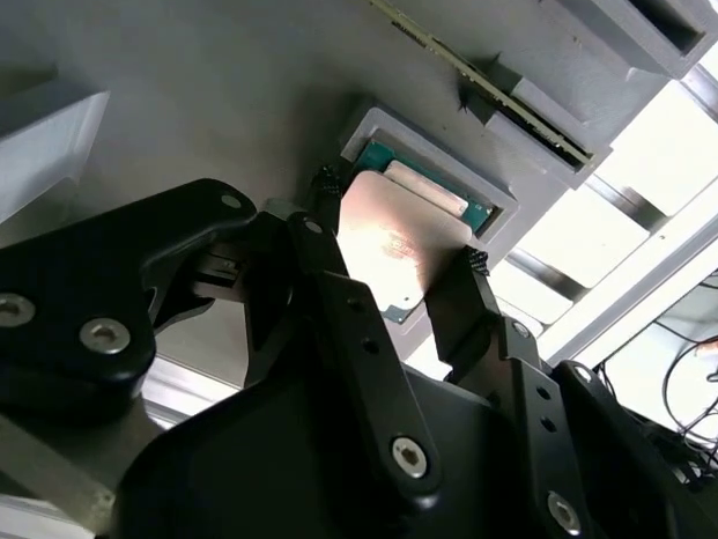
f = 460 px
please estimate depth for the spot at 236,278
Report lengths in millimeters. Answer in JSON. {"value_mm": 111}
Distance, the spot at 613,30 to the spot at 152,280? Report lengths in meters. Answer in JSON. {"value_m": 0.124}
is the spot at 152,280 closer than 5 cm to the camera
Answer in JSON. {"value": false}
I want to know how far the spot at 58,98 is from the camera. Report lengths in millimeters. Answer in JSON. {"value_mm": 123}
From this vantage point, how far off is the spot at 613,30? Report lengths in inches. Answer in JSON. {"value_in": 4.5}
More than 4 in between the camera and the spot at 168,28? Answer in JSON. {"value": true}
